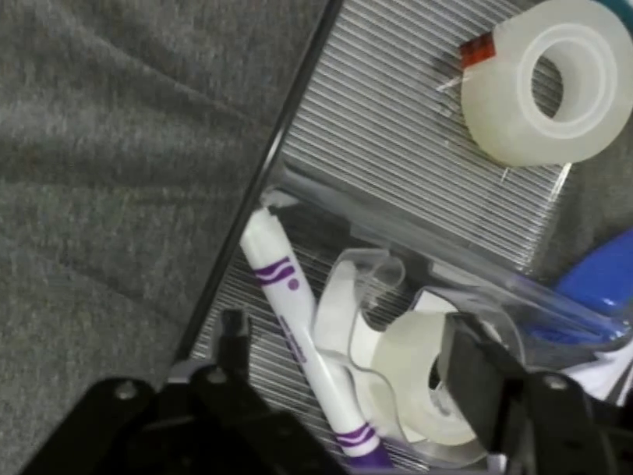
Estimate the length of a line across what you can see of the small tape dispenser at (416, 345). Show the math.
Real span ~ 5.8 cm
Edge pixels: (376, 429), (444, 288)
Apparent span = sqrt((444 - 376)**2 + (429 - 288)**2) = 157 px
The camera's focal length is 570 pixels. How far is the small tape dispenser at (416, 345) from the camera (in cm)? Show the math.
Depth = focal length * real span / apparent span = 570 * 5.8 / 157 = 21.1 cm
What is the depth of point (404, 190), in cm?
21.7
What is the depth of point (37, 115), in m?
0.193
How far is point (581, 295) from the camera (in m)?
0.226
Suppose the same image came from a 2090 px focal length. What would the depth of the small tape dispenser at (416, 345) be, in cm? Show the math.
Depth = focal length * real span / apparent span = 2090 * 5.8 / 157 = 77.2 cm
